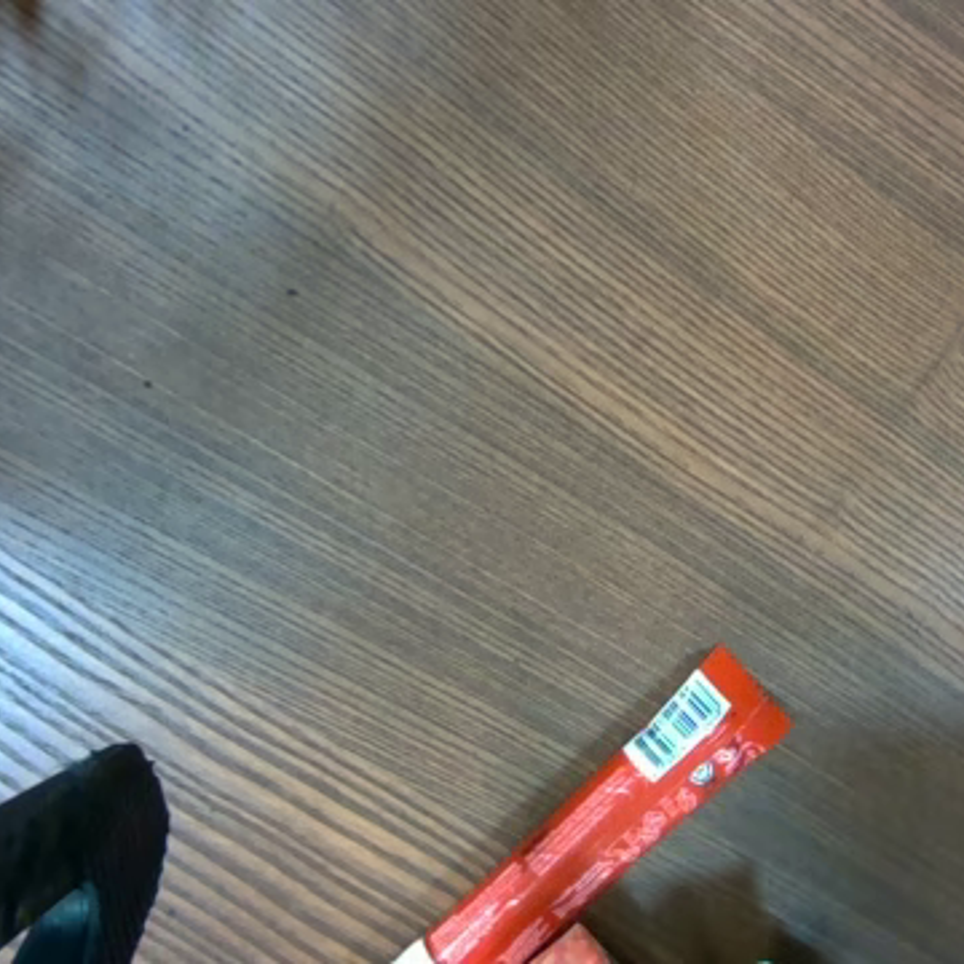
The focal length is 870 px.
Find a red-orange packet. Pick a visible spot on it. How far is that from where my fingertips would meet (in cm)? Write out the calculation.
Where the fingertips would meet: pixel (594, 793), depth ~ 9.5 cm
Red-orange packet: pixel (718, 724), depth ~ 25.7 cm
Ahead = object depth - fingertip depth = 25.7 - 9.5 = 16.2 cm
Right of the fingertips ~ 3.5 cm
Down from the fingertips ~ 3.7 cm
Total distance = sqrt(ahead**2 + right**2 + down**2) = sqrt(16.2**2 + 3.5**2 + 3.7**2) = 17.0 cm
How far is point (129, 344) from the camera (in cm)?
23.1
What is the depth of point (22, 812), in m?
0.075
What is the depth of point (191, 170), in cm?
22.7
